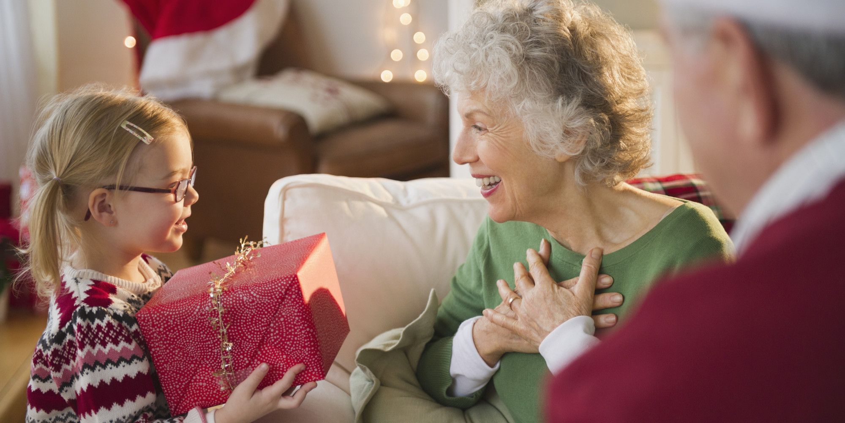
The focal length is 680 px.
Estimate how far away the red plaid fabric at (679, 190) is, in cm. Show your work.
Edge pixels: (628, 180), (730, 231)
Real span ~ 27.3 cm
Span in the image = sqrt((730 - 628)**2 + (231 - 180)**2) = 114 px
Distance = focal length * real span / span in the image = 680 * 27.3 / 114 = 162.8 cm
